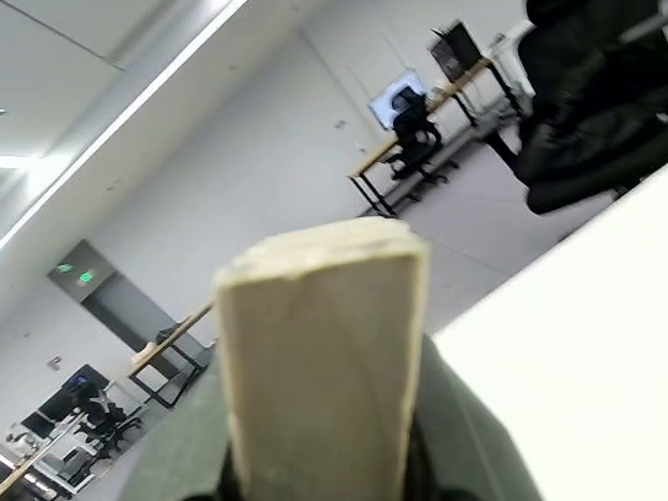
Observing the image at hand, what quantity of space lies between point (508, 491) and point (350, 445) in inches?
0.94

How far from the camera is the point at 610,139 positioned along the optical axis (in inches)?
40.92

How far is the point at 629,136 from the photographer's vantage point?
1.021 m

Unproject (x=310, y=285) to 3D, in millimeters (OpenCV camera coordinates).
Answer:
(-3, 5, 53)

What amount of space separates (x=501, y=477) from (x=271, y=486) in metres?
0.036

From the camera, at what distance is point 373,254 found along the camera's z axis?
0.053m

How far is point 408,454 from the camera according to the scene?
0.057 m

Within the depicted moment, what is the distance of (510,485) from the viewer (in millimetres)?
52

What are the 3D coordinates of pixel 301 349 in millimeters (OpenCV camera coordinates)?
(-5, 15, 54)

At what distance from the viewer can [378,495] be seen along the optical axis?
2.27 inches

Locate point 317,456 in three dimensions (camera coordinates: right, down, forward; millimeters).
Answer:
(-3, 33, 57)

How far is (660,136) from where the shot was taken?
1001mm

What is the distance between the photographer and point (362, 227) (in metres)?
0.075

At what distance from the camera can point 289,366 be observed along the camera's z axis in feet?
0.178
